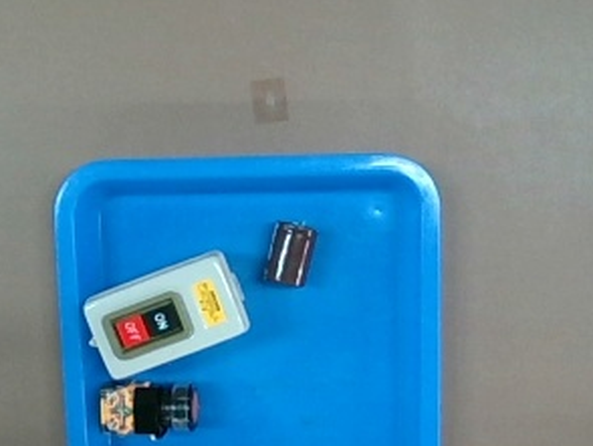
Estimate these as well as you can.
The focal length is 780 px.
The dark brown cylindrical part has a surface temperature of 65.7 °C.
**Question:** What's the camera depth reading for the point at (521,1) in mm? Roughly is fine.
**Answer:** 566 millimeters

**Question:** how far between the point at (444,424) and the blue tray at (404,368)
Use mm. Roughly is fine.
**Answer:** 55 millimeters

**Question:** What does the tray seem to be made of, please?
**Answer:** The tray seems to be made of smooth, shiny plastic.

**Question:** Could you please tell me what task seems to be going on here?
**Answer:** Possibly picking or sorting electrical parts

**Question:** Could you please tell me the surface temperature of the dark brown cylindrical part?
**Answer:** 65.7 °C

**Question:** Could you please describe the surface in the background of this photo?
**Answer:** It is a plain, flat, greyish-brown surface.

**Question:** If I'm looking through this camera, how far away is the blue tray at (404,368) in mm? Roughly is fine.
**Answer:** 563 millimeters

